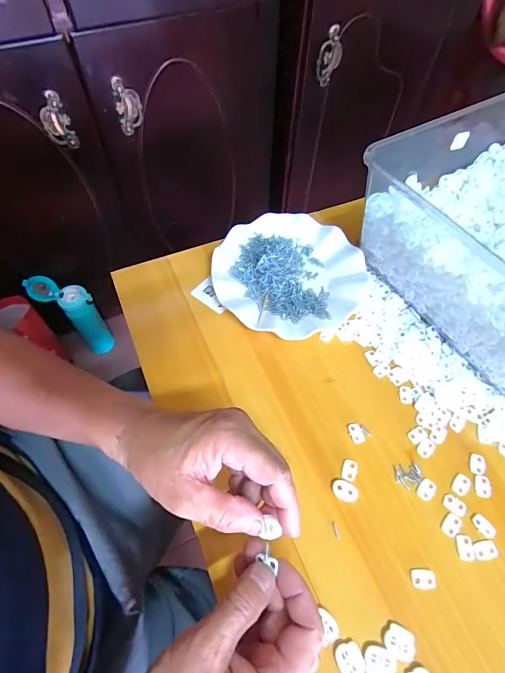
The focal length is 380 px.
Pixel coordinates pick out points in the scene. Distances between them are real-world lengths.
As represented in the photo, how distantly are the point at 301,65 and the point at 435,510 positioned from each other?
0.729 m

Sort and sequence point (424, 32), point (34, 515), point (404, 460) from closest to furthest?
point (34, 515) → point (404, 460) → point (424, 32)

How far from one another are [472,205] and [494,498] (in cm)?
35.0

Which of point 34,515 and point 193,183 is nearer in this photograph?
point 34,515

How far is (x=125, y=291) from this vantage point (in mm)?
460

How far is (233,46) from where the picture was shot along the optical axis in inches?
24.25

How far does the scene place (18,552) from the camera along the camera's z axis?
29.0cm

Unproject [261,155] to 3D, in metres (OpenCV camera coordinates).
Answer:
(0.020, -0.400, 0.833)

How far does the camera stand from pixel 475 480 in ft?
1.164

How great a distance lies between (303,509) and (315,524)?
1.7 cm

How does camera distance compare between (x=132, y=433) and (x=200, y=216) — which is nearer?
(x=132, y=433)

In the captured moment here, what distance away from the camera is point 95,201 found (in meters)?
0.744

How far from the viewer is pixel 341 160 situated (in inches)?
39.43

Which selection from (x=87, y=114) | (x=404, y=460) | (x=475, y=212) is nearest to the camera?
(x=404, y=460)

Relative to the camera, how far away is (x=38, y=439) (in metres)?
0.428

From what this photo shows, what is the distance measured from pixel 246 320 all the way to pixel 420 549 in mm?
270

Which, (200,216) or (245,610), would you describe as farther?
(200,216)

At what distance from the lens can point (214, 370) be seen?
1.324ft

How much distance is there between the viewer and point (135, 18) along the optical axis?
53.6 centimetres

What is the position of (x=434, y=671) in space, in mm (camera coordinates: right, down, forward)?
(136, 250, 282)

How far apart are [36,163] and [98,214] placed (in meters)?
0.141

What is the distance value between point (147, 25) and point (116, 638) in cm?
75.4

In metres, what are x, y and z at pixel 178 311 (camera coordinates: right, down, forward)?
(-0.089, -0.030, 0.454)
